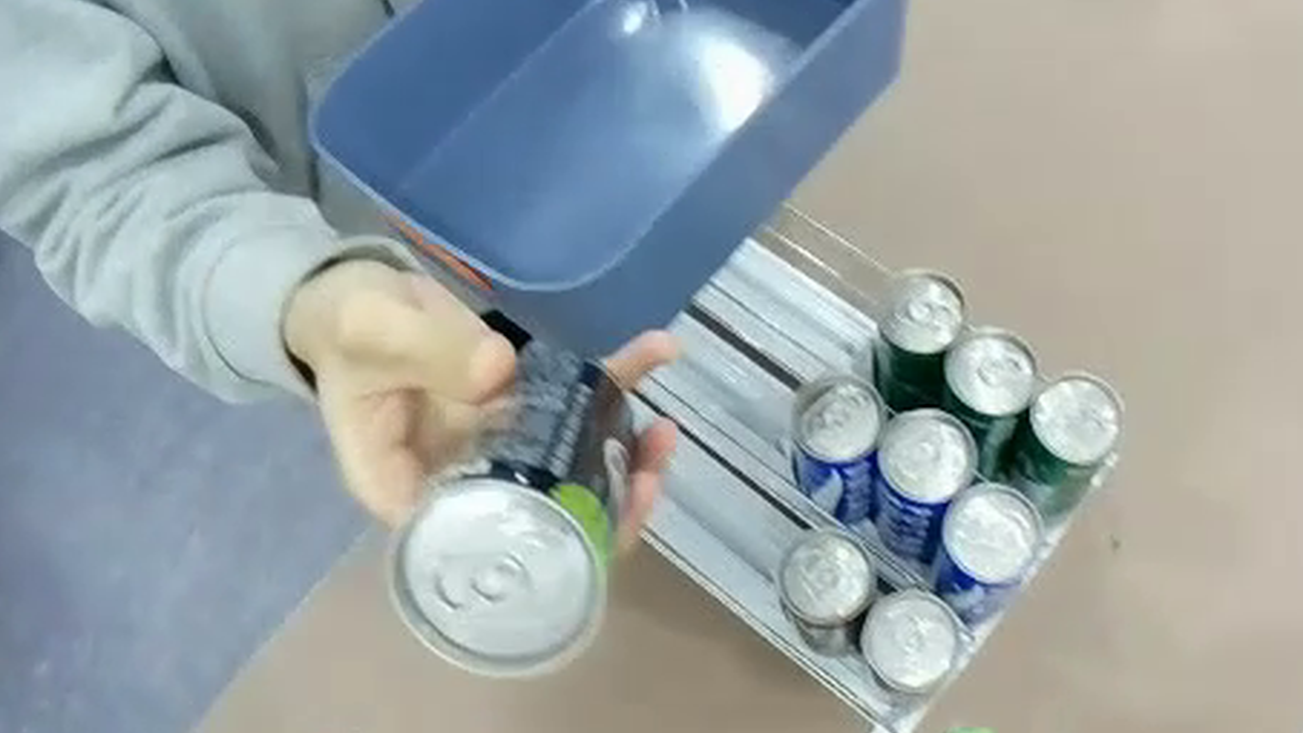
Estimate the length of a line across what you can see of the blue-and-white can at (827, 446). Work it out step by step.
Physical size ≈ 4.5 cm
Opposite edges: (791, 442), (874, 453)
Size in the image = √((874 − 791)² + (453 − 442)²) = 84 px
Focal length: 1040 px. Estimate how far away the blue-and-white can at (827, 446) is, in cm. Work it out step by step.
Distance from the camera = focal length × physical size / size in the image = 1040 × 4.5 / 84 = 55.7 cm
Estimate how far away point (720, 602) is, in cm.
67.0
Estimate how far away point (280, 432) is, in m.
1.810
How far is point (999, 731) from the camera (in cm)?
61.0
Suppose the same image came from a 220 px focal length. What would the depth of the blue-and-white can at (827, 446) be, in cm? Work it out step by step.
Distance from the camera = focal length × physical size / size in the image = 220 × 4.5 / 84 = 11.8 cm
